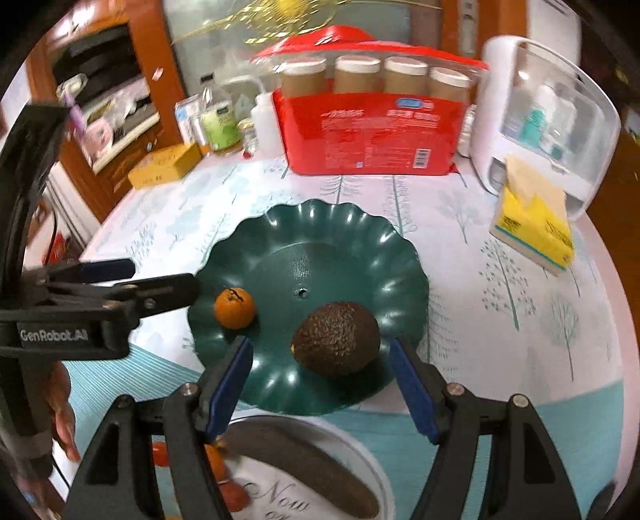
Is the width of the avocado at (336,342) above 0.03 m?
Yes.

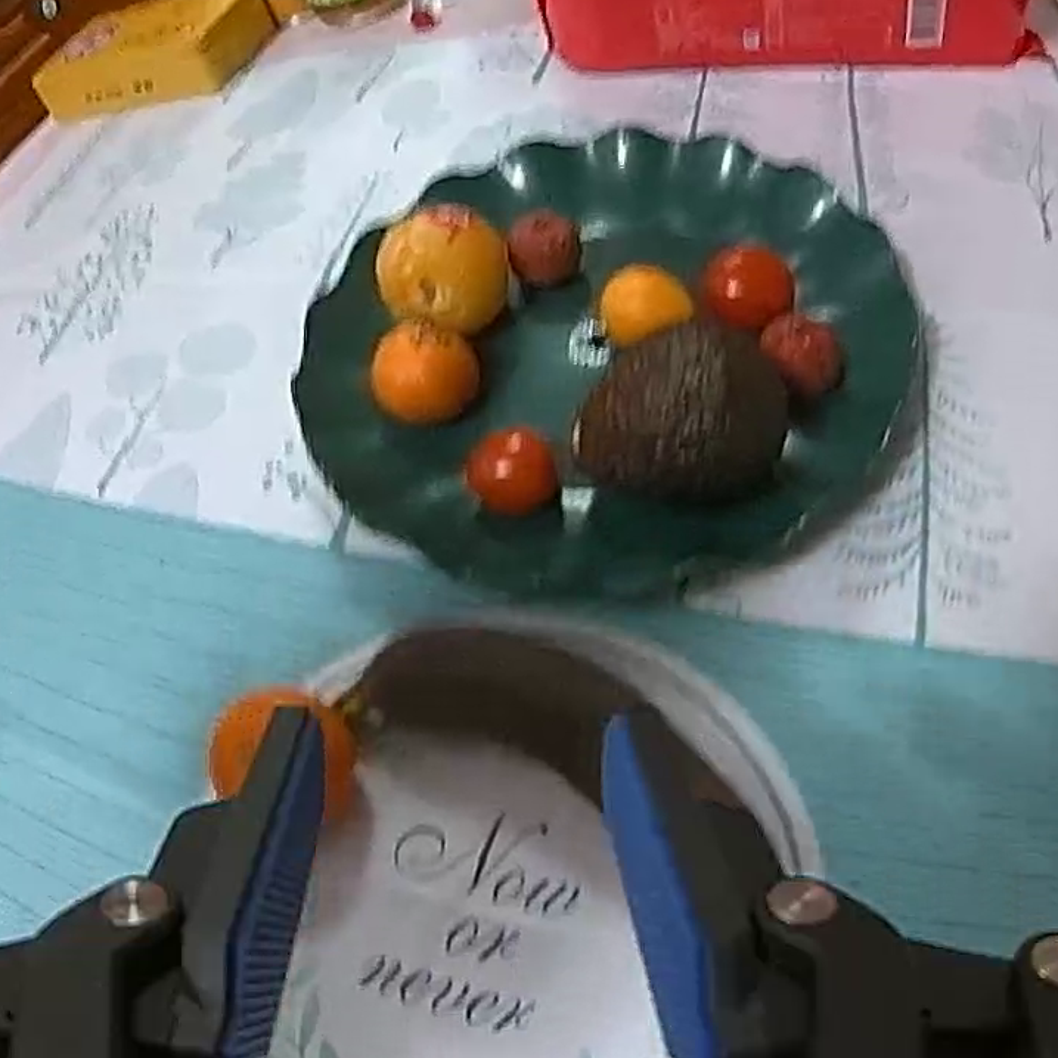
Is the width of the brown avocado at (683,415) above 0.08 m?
No.

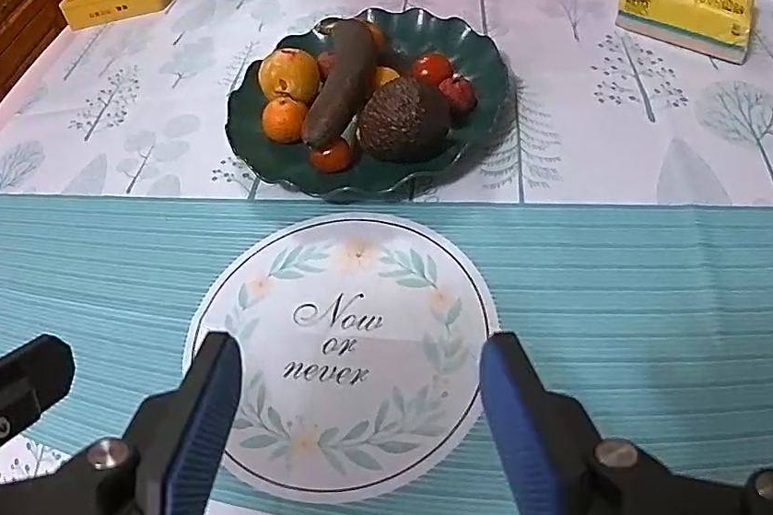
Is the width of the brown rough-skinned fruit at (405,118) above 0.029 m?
Yes.

